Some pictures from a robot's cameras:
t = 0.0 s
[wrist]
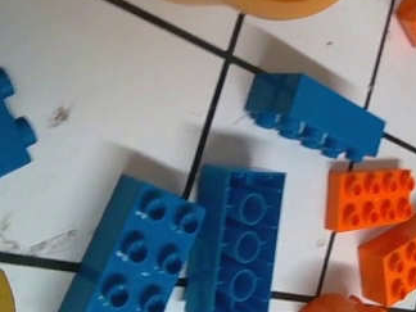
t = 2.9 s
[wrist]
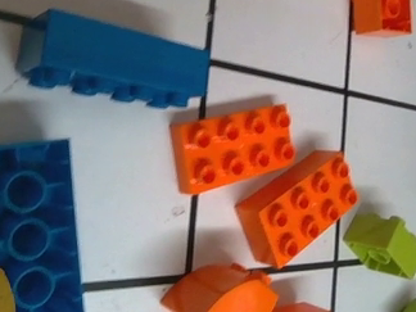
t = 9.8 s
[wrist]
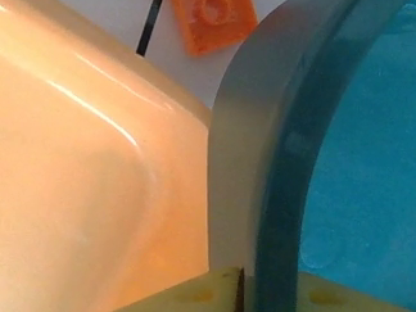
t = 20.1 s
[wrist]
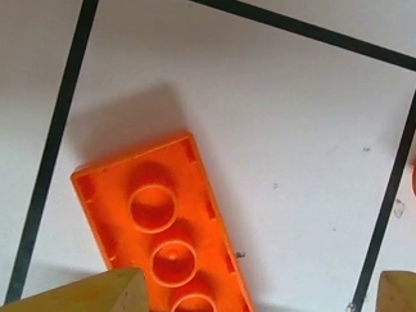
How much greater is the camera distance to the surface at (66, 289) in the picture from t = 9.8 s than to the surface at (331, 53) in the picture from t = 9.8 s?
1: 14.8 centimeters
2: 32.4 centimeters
1
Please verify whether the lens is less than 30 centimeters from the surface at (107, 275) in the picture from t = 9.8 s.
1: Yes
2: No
1
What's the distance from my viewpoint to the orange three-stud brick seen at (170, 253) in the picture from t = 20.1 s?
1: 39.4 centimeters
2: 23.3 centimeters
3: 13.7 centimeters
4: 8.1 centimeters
3
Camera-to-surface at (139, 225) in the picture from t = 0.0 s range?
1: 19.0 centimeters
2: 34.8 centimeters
1
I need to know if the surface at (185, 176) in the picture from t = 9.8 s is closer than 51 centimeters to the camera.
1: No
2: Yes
2
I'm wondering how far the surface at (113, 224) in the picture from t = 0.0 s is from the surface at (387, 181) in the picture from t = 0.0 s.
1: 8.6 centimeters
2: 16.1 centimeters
2
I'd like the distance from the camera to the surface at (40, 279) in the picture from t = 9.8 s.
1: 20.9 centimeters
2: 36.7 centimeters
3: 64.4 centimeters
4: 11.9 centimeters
1
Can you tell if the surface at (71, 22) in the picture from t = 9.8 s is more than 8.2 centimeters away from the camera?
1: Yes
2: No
1
